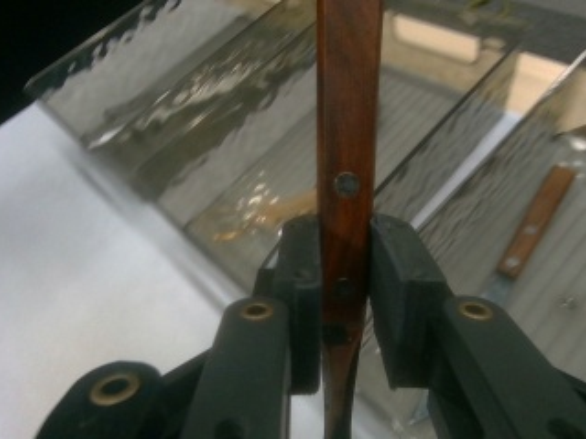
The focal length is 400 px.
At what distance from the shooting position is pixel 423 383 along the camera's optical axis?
72 mm

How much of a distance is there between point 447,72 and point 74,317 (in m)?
0.378

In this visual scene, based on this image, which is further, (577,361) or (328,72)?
(577,361)

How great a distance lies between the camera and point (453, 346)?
61mm

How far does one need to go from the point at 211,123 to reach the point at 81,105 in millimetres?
208

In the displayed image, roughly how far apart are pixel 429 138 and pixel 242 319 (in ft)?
0.676

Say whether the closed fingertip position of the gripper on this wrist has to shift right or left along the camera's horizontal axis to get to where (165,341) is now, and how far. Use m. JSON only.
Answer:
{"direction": "left", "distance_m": 0.106}

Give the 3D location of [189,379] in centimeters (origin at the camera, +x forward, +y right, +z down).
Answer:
(6.3, -1.6, 2.5)

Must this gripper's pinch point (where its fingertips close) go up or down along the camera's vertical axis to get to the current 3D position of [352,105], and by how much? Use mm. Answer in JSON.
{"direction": "up", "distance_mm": 30}

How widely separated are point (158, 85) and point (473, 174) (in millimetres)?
384

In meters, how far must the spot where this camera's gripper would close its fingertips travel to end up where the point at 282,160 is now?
0.255

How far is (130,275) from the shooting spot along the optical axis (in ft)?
1.099

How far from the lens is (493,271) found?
259 mm

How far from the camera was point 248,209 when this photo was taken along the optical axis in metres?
0.337

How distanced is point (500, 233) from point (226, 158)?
22.1 centimetres

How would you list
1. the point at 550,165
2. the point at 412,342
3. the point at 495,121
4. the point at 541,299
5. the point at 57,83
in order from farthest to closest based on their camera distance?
the point at 57,83 → the point at 495,121 → the point at 550,165 → the point at 541,299 → the point at 412,342

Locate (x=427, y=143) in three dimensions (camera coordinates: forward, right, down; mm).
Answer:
(240, 82, -46)

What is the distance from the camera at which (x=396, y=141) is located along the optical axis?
337 mm

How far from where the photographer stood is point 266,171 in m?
0.356

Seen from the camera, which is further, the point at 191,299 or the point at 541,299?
the point at 191,299

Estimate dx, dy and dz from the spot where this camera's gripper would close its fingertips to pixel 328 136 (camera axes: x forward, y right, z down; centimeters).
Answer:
(-3.0, -0.6, -2.4)

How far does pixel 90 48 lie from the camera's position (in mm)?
410

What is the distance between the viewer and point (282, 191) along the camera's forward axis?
0.338 metres

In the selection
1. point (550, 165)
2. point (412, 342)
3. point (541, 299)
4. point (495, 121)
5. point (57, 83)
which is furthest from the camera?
point (57, 83)

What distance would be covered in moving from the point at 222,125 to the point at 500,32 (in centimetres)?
21.9

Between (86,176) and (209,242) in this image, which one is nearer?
(209,242)

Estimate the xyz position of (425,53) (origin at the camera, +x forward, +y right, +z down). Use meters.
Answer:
(0.350, 0.119, -0.148)
